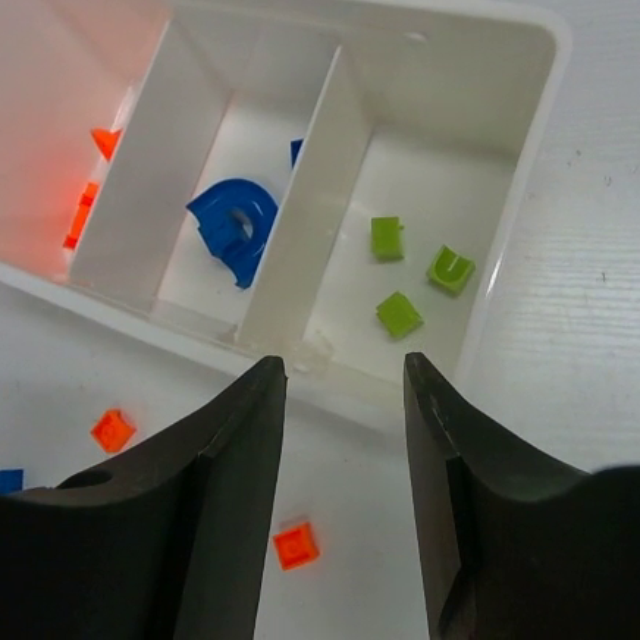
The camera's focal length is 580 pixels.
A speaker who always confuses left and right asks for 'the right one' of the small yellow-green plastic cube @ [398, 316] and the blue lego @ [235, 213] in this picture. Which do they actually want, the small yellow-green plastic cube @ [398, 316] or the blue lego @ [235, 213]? the blue lego
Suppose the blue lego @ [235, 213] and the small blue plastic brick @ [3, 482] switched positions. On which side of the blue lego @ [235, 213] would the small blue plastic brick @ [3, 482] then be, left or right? right
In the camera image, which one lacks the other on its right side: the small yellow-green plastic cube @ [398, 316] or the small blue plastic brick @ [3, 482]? the small yellow-green plastic cube
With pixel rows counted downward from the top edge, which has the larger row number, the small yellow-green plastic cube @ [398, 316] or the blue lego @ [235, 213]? the small yellow-green plastic cube
